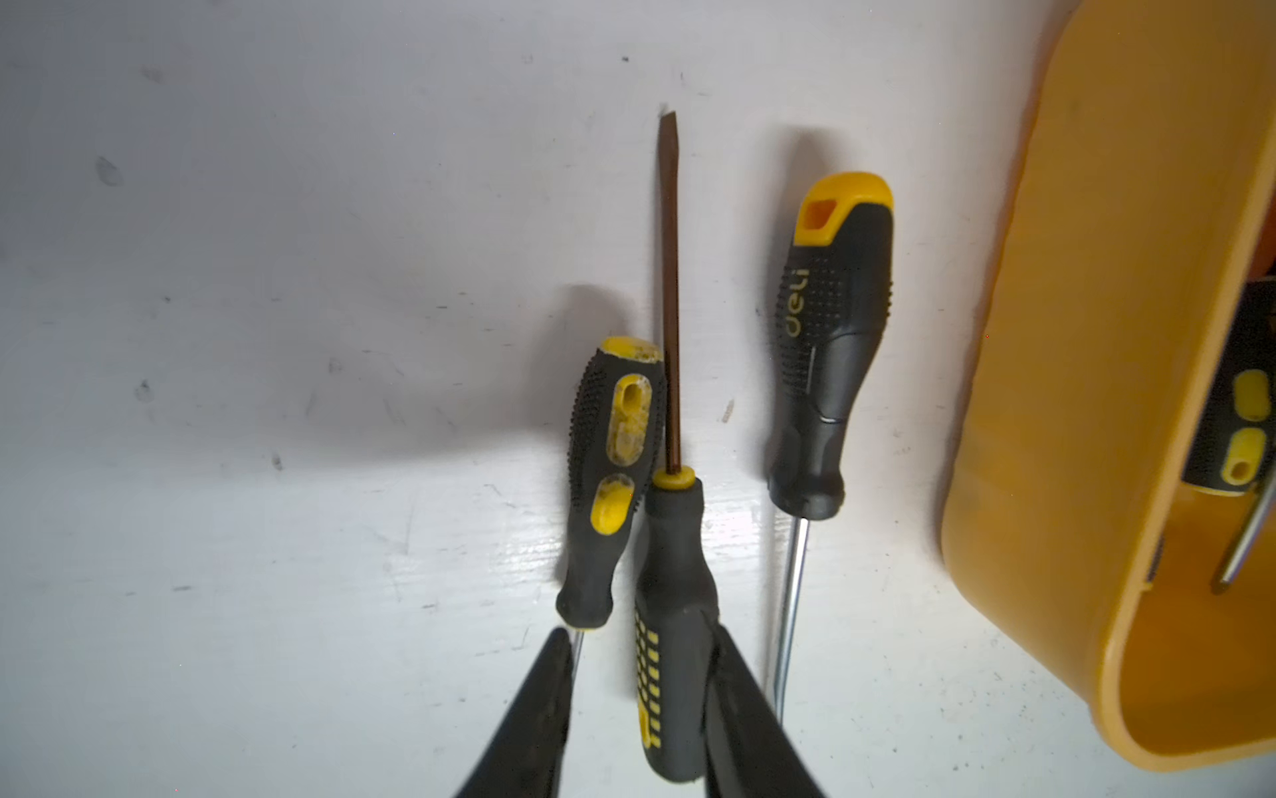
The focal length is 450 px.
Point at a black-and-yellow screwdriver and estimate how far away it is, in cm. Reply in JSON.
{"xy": [672, 566], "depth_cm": 13.4}
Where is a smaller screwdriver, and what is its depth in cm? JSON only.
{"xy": [606, 470], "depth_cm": 11.8}
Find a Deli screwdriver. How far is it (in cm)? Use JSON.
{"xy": [829, 347], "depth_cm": 12.4}
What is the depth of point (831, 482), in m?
0.138
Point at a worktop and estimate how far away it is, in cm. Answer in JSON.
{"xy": [277, 553], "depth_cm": 12.6}
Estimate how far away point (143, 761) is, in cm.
12.9
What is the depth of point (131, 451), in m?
0.113
